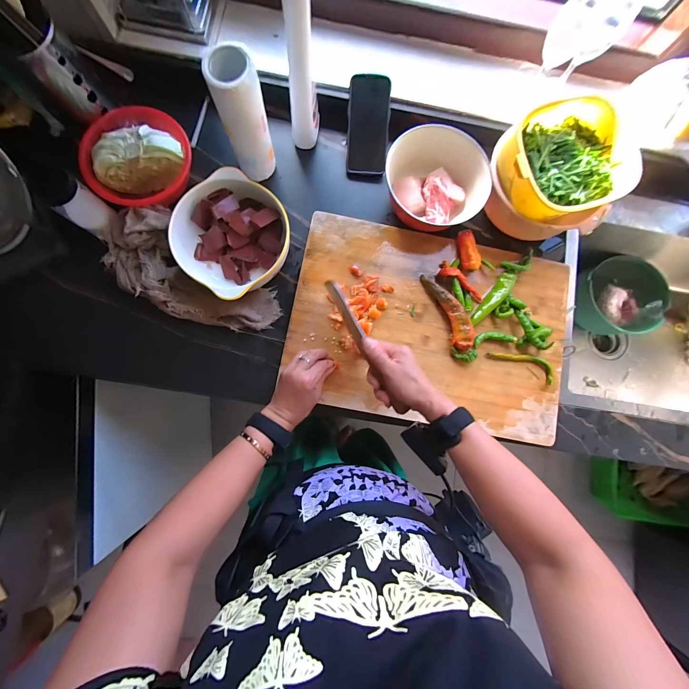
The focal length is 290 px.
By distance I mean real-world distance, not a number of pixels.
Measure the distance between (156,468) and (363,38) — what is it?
0.97 m

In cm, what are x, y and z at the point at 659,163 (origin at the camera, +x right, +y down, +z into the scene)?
(70.0, -40.1, 64.8)

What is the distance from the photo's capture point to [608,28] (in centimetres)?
45.5

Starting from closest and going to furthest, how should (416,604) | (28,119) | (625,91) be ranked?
(416,604) → (28,119) → (625,91)

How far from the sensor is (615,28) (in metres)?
0.45

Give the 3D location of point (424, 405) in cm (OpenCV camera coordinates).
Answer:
(10.1, 7.7, 37.1)

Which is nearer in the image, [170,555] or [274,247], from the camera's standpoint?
[170,555]

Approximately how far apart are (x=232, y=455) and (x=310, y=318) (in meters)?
0.25

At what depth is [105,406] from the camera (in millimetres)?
575

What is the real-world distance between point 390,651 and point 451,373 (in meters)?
0.40

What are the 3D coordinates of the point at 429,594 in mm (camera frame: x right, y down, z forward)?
(60, 175, 204)

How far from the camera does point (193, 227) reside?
19.79 inches

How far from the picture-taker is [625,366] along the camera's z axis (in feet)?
2.47

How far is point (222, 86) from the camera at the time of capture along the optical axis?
377mm

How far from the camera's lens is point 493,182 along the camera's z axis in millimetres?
501

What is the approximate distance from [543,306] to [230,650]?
2.056ft

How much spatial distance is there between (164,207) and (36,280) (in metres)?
0.29

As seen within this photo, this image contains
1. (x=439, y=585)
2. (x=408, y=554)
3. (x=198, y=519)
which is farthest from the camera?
(x=198, y=519)

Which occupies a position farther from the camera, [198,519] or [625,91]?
[625,91]

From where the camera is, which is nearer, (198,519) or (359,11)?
(198,519)

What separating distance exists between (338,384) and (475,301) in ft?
0.96

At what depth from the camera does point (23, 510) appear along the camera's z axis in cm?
58.2

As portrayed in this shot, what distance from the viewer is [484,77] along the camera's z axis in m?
0.55
